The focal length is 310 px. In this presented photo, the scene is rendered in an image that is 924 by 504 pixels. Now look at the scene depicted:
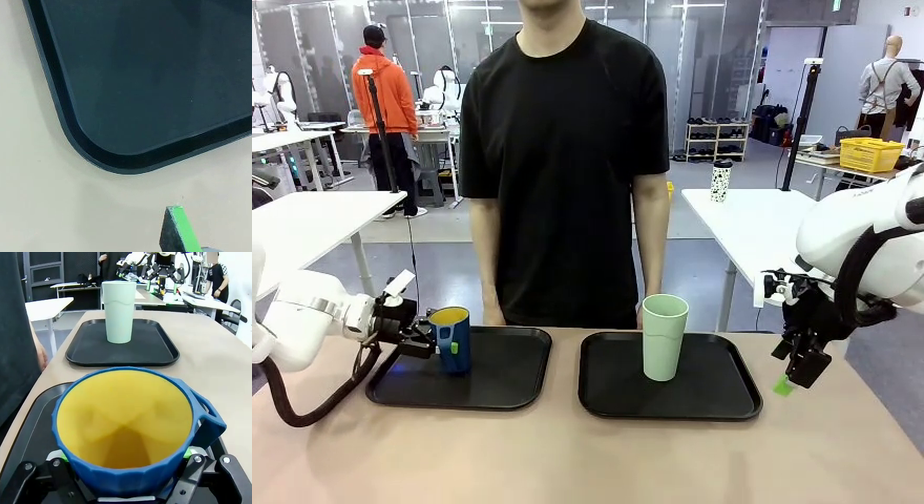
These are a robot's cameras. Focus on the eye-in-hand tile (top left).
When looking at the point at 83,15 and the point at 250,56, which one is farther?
the point at 250,56

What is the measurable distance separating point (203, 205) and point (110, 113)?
124mm

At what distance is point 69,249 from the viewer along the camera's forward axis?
264mm

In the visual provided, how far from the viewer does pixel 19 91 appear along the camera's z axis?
25.1 centimetres

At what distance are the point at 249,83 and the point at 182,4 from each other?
0.319ft

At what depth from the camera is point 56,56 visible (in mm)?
252

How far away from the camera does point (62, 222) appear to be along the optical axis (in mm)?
262

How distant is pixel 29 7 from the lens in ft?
0.769

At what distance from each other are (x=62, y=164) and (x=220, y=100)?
154 mm

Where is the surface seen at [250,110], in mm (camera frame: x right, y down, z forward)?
(121, -15, 288)

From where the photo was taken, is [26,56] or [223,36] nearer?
[26,56]

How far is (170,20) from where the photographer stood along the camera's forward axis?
0.269 meters

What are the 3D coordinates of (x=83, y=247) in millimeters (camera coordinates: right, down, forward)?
(-37, 110, 267)

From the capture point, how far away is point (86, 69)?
25.7 centimetres

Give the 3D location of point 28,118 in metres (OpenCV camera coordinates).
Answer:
(-0.081, -0.007, 0.253)

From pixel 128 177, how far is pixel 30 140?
9.0 cm

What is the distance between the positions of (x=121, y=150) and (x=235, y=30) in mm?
158

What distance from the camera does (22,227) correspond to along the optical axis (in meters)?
0.256

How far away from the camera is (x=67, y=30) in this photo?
0.253 metres

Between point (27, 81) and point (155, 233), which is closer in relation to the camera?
point (27, 81)

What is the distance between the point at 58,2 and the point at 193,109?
149mm
